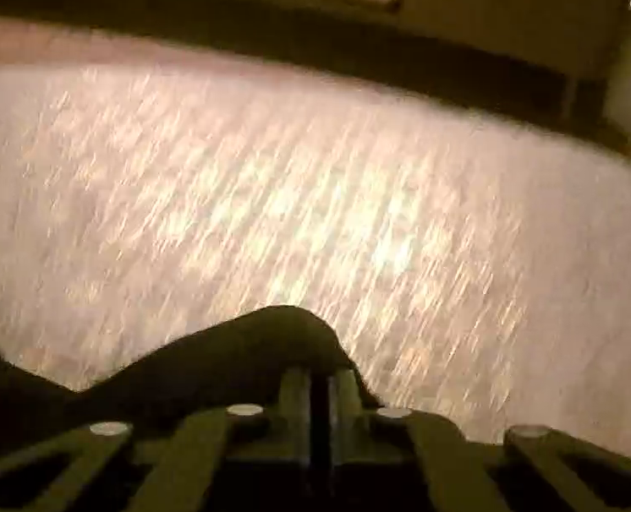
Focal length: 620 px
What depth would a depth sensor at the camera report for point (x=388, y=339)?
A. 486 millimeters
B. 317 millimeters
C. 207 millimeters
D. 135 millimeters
B.
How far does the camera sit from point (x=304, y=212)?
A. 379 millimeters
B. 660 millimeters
A.
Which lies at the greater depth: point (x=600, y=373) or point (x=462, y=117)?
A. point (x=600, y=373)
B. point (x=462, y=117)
B.
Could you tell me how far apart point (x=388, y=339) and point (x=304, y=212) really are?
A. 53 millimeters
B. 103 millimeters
B.
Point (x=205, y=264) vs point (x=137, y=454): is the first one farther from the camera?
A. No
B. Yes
B.
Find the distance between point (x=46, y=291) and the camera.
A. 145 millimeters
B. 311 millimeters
B.
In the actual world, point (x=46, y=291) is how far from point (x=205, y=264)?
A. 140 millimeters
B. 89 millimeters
B.
